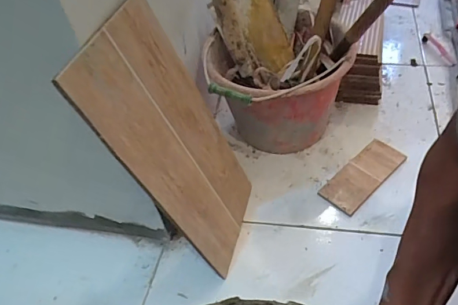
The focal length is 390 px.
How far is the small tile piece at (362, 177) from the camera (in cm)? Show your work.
Edges: (390, 146), (332, 205)
True size ≈ 16.0 cm
Size in pixels = √((390 - 332)² + (205 - 146)²) = 83 px
Depth = focal length × true size / size in pixels = 390 × 16.0 / 83 = 75.2 cm
